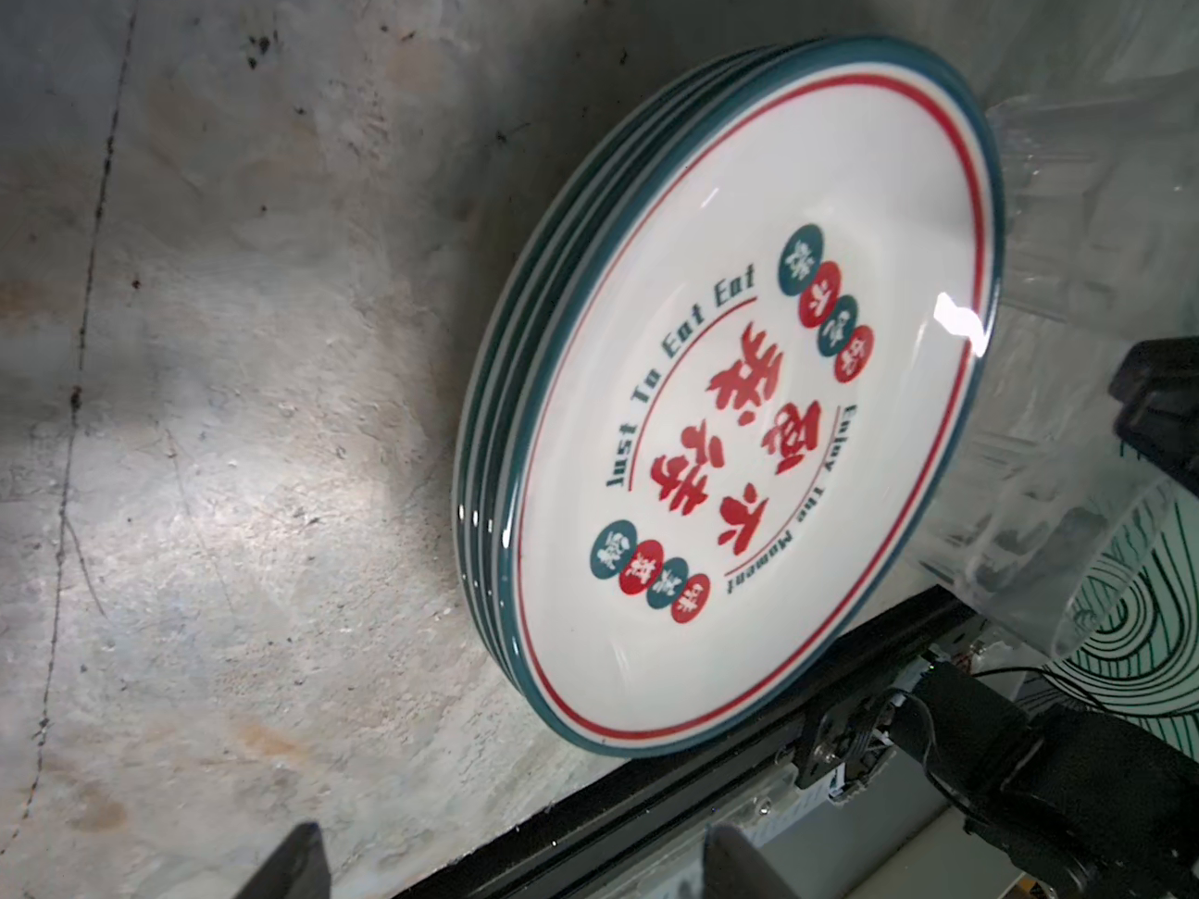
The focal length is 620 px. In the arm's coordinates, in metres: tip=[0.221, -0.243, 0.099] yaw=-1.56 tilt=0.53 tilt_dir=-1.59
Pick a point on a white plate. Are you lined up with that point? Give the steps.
White plate: pixel (832, 177)
Where the gripper would land: (327, 551)
Offset right in the image ≈ 0.141 m
Offset up in the image ≈ 0.082 m
Image right, in the arm's axes = (cos(yaw), sin(yaw)) = (cos(-1.56), sin(-1.56)) = (0.011, -1.000)
Image up, in the arm's axes = (-sin(yaw), cos(yaw)) = (1.000, 0.011)
Move = offset right · image right + offset up · image up = 0.141 · (0.011, -1.000) + 0.082 · (1.000, 0.011) = (0.084, -0.140) m
New position = tip + move = (0.221, -0.243) + (0.084, -0.140) = (0.305, -0.383) m
Length of the move = √(0.084² + (-0.140)²) = 0.163 m
Lined up (within 0.02 m)? 0.163 ≥ 0.02, so no
